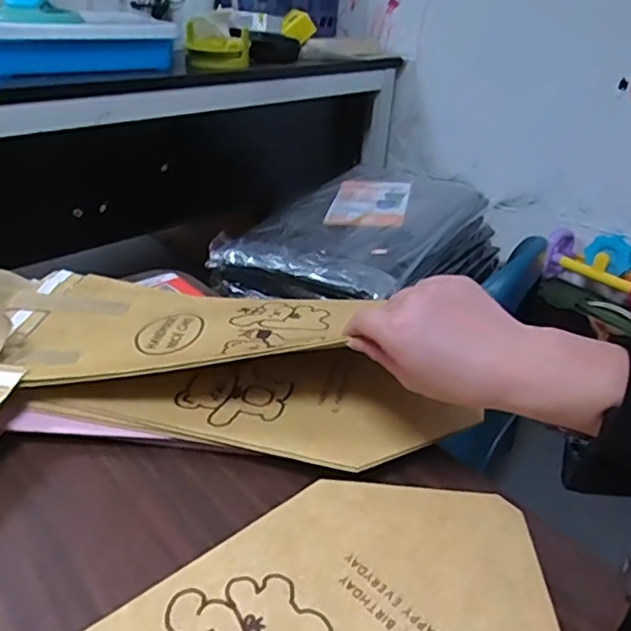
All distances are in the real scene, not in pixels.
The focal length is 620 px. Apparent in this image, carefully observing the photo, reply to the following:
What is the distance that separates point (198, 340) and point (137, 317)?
0.090 meters

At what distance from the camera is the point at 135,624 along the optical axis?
356mm

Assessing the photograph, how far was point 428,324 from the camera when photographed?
40.8 centimetres

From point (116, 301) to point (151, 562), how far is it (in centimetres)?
30.5

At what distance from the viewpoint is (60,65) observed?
3.582 feet

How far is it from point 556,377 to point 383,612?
6.91 inches

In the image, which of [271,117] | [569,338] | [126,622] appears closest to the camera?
[126,622]

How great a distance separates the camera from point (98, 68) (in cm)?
112.3

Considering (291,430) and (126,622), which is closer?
(126,622)

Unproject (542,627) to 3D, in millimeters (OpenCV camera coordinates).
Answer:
(135, 185, 373)

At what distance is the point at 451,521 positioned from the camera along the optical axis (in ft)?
1.426

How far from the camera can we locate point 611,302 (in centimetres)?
136.5

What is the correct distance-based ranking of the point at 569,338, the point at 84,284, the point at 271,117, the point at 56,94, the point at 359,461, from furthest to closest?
the point at 271,117
the point at 56,94
the point at 84,284
the point at 359,461
the point at 569,338

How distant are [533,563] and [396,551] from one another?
0.091 m

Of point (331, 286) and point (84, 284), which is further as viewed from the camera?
point (331, 286)

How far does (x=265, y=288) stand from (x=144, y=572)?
0.654 meters

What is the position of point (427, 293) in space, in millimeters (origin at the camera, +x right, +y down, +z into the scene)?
(78, -16, 424)

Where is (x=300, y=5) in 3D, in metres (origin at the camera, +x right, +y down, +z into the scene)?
(-0.039, -0.817, 1.583)

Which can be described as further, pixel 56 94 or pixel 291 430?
pixel 56 94

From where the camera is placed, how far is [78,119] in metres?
1.085

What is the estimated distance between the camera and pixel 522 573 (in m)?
0.404

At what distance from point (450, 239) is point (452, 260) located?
39mm

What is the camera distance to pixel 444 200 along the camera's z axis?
1232 mm
